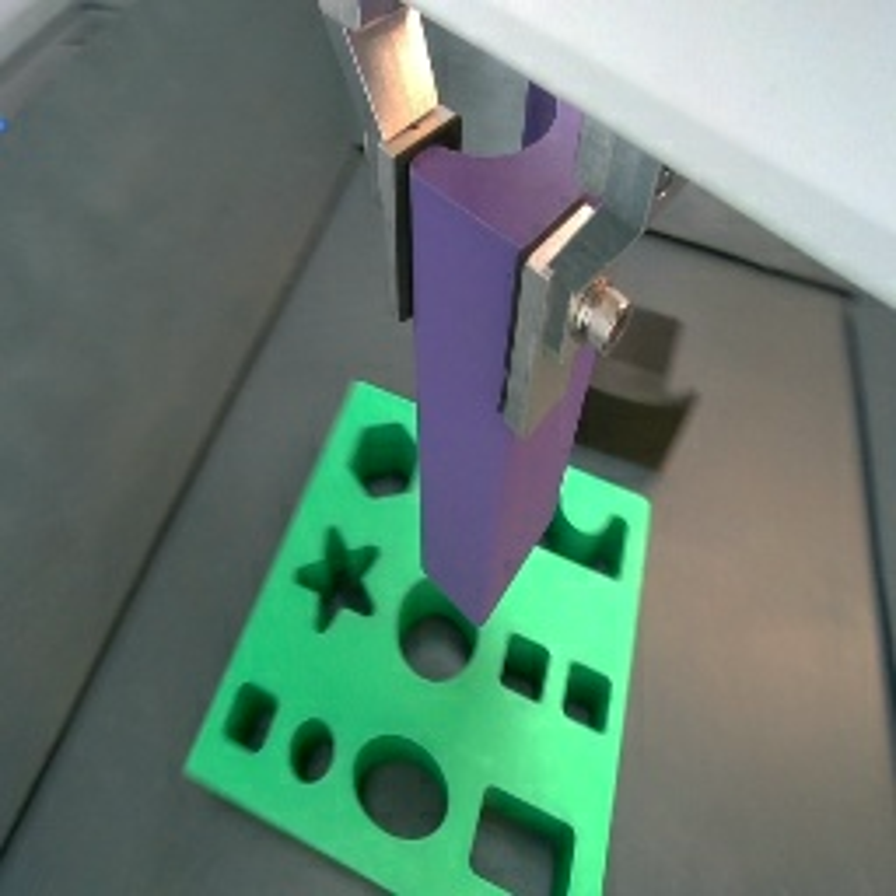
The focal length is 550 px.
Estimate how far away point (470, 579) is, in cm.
22.6
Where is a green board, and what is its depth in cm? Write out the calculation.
Pixel: (351, 684)
Opposite edges: (265, 591), (621, 737)
Apparent size = sqrt((621 - 265)**2 + (737 - 591)**2) = 385 px
Actual size ~ 22.9 cm
Distance = focal length * actual size / apparent size = 550 * 22.9 / 385 = 32.7 cm
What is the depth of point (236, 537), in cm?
42.3
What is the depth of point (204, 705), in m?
0.368
